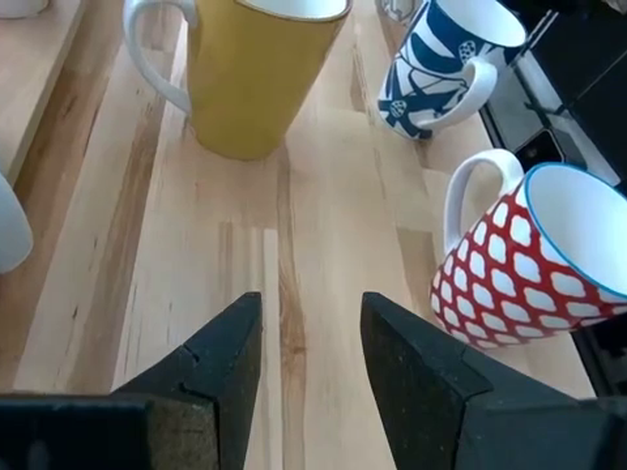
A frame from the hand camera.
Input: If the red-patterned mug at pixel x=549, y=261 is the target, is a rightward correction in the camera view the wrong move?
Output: no
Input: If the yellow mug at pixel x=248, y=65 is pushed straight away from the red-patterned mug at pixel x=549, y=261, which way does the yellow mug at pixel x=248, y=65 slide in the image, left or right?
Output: left
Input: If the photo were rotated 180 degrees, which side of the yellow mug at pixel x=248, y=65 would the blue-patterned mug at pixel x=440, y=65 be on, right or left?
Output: left
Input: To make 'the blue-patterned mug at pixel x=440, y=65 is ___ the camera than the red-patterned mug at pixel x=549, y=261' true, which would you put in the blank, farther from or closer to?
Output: farther from
